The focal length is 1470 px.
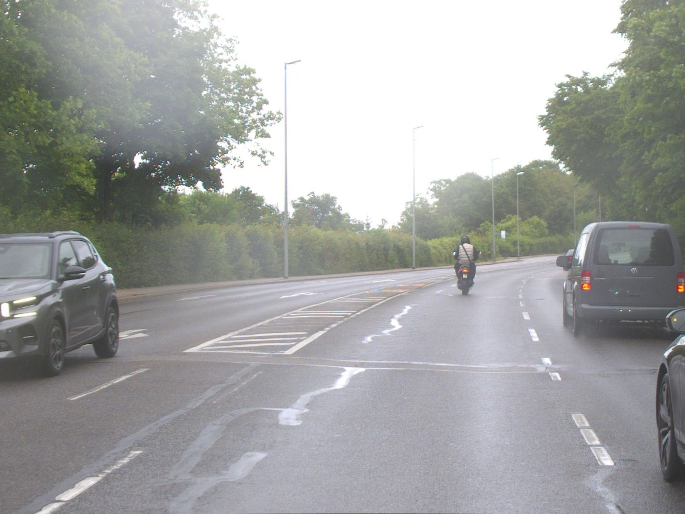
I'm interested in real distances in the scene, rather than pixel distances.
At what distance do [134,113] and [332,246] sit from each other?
33.3m

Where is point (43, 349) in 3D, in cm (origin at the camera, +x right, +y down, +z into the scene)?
(-321, 99, 1582)

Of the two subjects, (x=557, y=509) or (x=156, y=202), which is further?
(x=156, y=202)

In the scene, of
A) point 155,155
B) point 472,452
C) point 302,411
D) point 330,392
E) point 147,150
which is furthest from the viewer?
point 155,155

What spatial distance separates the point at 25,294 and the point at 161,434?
5036 millimetres

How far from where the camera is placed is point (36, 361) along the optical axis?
52.0ft

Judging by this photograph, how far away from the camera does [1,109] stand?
38.3 m

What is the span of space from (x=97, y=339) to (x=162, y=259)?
34.3m

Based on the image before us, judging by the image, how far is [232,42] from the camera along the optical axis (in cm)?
5625

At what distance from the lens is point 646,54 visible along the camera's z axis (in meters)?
43.8

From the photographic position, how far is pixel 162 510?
8.17 meters

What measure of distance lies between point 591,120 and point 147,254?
27.3m

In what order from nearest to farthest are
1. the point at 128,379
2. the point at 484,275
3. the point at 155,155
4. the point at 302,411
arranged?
the point at 302,411 → the point at 128,379 → the point at 484,275 → the point at 155,155

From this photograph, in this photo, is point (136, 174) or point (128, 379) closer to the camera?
point (128, 379)

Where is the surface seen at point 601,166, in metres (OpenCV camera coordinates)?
(12.46, -4.30, 70.46)

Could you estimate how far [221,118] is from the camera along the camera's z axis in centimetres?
5100

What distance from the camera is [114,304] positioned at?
15947 millimetres

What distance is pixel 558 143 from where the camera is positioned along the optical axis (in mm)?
70301

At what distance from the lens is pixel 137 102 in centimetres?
4620

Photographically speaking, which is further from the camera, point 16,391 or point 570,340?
point 570,340

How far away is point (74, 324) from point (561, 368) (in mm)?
5930

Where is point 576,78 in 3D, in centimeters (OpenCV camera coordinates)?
(1149, -871, 7177)

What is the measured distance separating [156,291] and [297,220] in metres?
23.6
